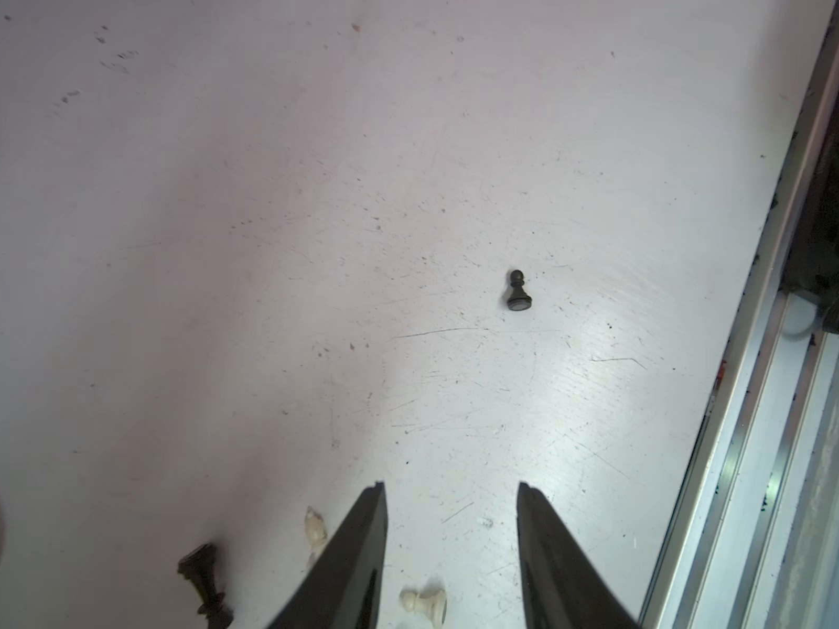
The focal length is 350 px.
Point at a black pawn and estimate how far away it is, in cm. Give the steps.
Pixel: (517, 302)
Opposite edges: (519, 270), (519, 310)
Size in the image = 310 - 270 = 40 px
Actual size ~ 2.4 cm
Distance from the camera = focal length * actual size / size in the image = 350 * 2.4 / 40 = 21.0 cm
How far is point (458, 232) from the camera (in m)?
0.235
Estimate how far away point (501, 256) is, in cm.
23.4
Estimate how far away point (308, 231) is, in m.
0.231
